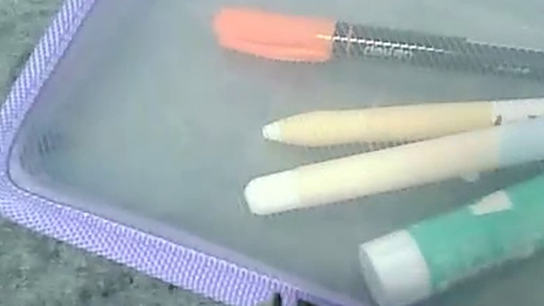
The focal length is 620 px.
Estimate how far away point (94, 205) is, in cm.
19.3
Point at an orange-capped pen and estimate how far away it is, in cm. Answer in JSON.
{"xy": [257, 33], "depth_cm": 20.9}
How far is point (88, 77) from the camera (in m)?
0.211
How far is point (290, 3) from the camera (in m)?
0.220
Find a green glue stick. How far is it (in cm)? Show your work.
Location: (410, 264)
Edge pixels: (496, 192), (522, 257)
Apparent size = sqrt((522 - 496)^2 + (257 - 192)^2) = 70 px
Real size: about 1.9 cm
Distance = focal length * real size / apparent size = 620 * 1.9 / 70 = 16.8 cm
